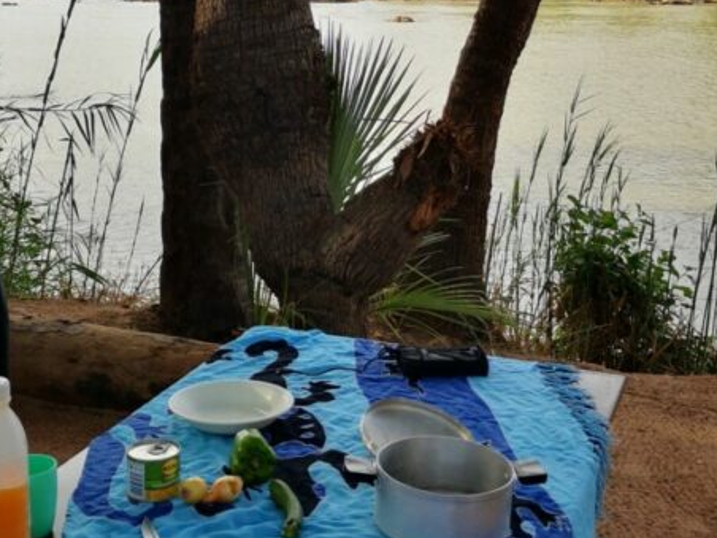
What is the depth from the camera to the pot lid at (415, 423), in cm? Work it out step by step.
Edge pixels: (365, 448), (467, 429)
Real span across the line of sight ~ 16.1 cm
Apparent span = sqrt((467 - 365)**2 + (448 - 429)**2) = 104 px
Focal length ~ 1060 px
Distance from the camera = focal length * real span / apparent span = 1060 * 16.1 / 104 = 164.1 cm
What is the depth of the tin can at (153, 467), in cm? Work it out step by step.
Edge pixels: (153, 440), (153, 503)
Real span across the line of sight ~ 8.6 cm
Apparent span = 503 - 440 = 63 px
Distance from the camera = focal length * real span / apparent span = 1060 * 8.6 / 63 = 144.7 cm
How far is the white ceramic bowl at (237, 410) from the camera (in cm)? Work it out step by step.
Edge pixels: (167, 406), (293, 406)
Real span across the line of sight ~ 20.6 cm
Apparent span = 293 - 167 = 126 px
Distance from the camera = focal length * real span / apparent span = 1060 * 20.6 / 126 = 173.3 cm
